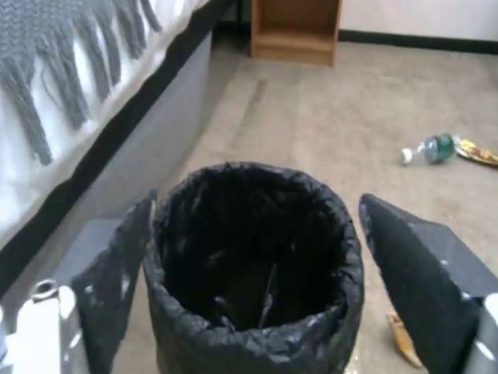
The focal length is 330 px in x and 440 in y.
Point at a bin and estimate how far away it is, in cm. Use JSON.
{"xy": [252, 280], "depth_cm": 55.4}
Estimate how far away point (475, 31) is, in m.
1.544
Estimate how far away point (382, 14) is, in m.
1.619
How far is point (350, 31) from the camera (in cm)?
169.6
